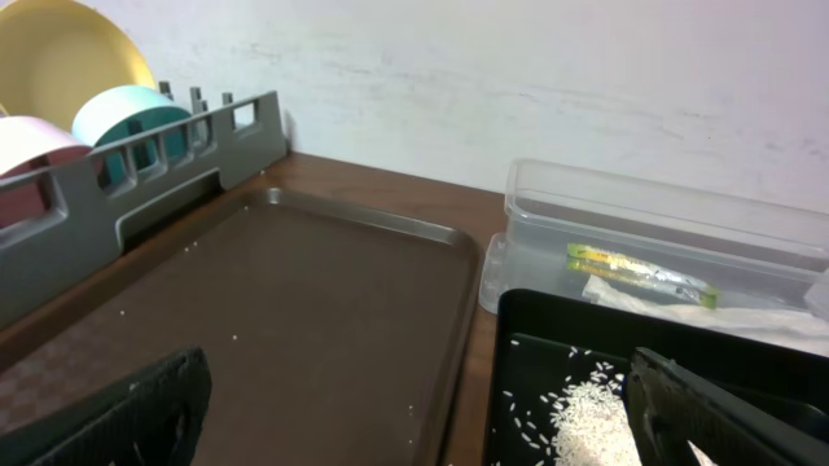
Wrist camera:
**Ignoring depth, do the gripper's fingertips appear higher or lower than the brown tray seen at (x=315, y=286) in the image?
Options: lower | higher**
lower

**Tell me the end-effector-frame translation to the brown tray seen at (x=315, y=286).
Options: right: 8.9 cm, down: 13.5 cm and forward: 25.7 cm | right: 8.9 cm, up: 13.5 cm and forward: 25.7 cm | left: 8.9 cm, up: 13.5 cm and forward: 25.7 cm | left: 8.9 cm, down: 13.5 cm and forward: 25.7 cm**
left: 8.9 cm, down: 13.5 cm and forward: 25.7 cm

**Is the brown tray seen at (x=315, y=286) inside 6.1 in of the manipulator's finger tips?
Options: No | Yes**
No

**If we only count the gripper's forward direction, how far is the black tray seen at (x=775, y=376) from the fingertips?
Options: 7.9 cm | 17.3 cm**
17.3 cm

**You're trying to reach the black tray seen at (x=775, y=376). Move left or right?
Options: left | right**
right

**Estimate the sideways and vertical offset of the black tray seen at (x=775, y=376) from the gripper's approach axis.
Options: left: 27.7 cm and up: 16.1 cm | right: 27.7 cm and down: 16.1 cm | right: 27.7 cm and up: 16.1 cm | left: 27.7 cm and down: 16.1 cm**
right: 27.7 cm and down: 16.1 cm

